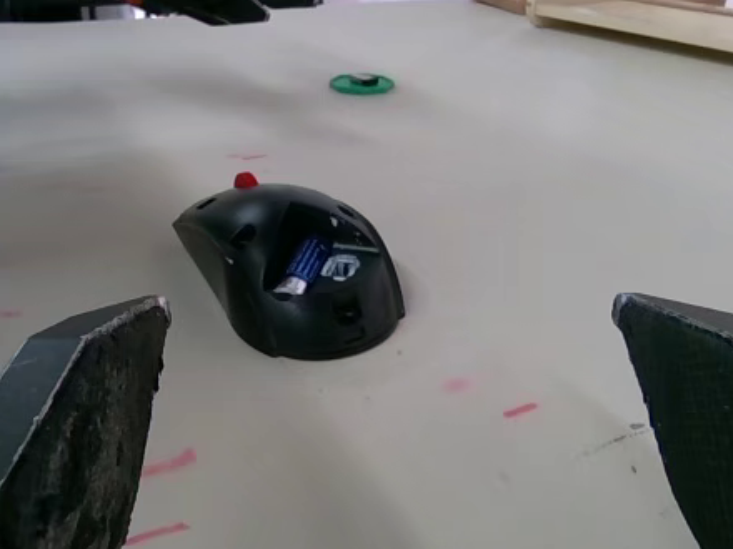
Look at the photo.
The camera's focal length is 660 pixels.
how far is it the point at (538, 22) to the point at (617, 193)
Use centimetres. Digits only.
47.2
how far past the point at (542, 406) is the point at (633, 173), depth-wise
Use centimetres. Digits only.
15.9
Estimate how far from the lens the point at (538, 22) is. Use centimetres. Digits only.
72.7
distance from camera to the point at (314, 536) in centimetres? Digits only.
15.0
